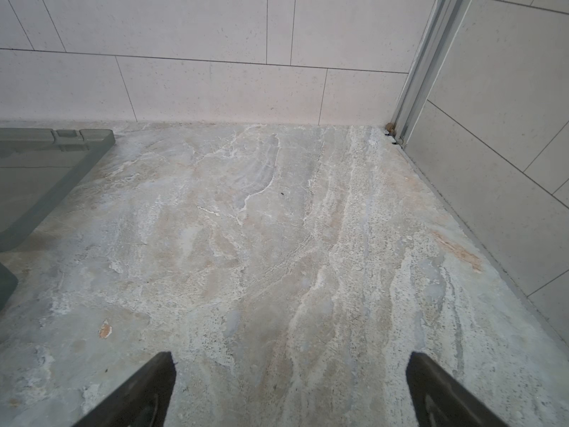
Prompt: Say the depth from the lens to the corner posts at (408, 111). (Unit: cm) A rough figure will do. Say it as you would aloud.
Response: forty-three centimetres

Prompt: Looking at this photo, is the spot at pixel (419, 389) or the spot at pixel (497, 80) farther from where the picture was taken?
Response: the spot at pixel (497, 80)

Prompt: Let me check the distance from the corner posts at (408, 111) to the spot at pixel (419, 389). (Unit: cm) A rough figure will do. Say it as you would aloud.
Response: forty-six centimetres

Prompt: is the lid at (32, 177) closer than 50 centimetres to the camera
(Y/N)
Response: Y

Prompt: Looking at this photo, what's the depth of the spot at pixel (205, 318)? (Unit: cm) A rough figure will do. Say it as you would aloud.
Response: eighteen centimetres

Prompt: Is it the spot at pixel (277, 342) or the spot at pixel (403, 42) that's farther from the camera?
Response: the spot at pixel (403, 42)

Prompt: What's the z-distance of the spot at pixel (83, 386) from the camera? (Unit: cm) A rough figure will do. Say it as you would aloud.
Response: fourteen centimetres

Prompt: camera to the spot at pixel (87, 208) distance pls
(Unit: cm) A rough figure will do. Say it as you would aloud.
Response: twenty-five centimetres

